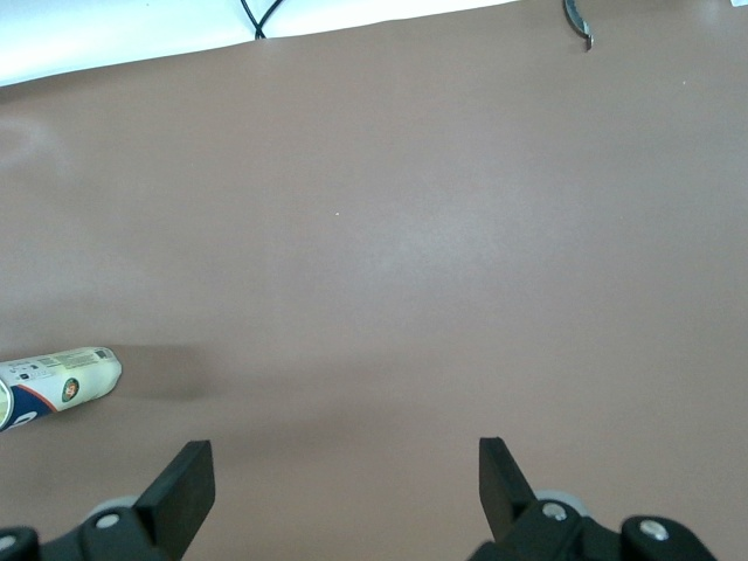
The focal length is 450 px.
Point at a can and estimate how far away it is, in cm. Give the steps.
Location: (57, 385)
Edges: (53, 354), (63, 409)
Size in pixels = √((63 - 53)² + (409 - 354)²) = 56 px
True size ≈ 6.8 cm
Distance from the camera = focal length × true size / size in pixels = 450 × 6.8 / 56 = 54.6 cm
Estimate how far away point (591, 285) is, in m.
0.656
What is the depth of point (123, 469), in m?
0.654
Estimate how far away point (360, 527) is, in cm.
65.1
